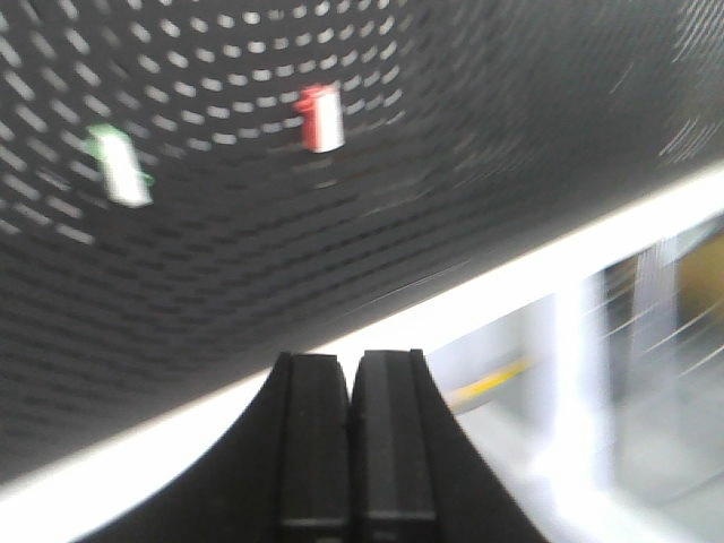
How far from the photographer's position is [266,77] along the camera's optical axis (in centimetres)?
34.3

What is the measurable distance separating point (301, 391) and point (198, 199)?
0.876 ft

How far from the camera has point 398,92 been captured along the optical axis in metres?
0.393

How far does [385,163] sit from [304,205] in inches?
2.71

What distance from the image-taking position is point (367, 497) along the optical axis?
0.074 metres

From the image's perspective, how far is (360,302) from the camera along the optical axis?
43.3cm

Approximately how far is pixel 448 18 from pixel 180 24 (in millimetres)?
188

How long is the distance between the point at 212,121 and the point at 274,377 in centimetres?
26.2

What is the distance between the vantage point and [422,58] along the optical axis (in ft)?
1.293

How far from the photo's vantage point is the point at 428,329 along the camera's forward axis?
0.453 metres

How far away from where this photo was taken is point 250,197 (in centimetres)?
36.0

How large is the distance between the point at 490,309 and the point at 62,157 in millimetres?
337

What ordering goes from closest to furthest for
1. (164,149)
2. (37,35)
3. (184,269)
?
1. (37,35)
2. (164,149)
3. (184,269)

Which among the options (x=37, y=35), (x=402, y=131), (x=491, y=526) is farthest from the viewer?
(x=402, y=131)

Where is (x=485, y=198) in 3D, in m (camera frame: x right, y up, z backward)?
(0.114, 0.041, -0.468)

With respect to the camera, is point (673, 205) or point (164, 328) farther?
point (673, 205)

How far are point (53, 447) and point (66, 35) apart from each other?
0.792 feet

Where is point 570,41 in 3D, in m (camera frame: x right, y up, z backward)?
(0.184, 0.172, -0.469)

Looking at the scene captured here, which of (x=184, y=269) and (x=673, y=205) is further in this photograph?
(x=673, y=205)

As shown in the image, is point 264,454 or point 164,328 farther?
point 164,328

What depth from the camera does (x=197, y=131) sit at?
13.02 inches

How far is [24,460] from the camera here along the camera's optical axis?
0.339 meters

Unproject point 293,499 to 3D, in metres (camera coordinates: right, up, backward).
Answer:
(-0.007, -0.033, -0.073)
